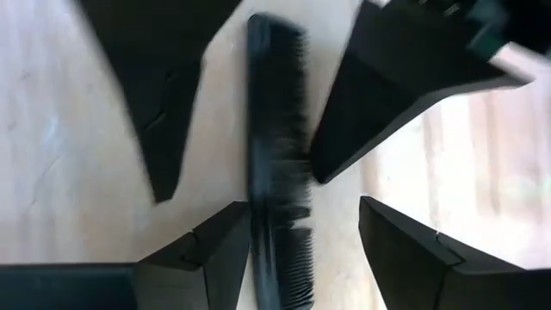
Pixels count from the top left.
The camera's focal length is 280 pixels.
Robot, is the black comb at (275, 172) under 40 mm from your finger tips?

Yes

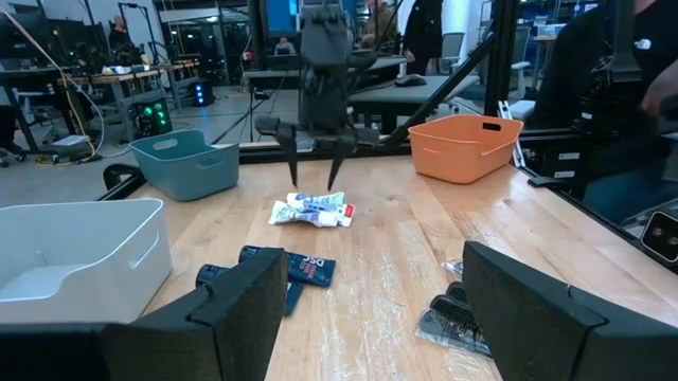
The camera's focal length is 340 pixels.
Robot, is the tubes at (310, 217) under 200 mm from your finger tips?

No

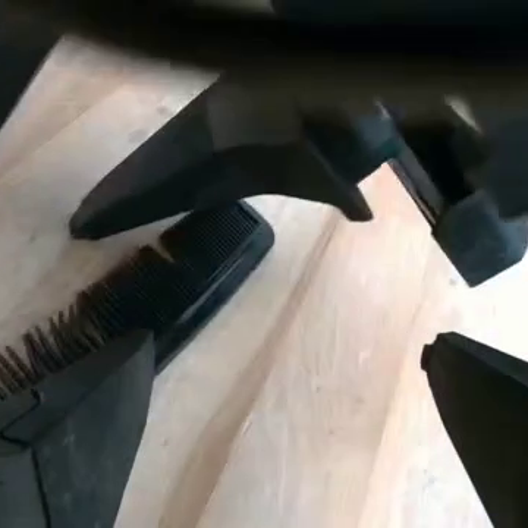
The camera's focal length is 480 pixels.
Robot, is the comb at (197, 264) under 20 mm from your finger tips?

No

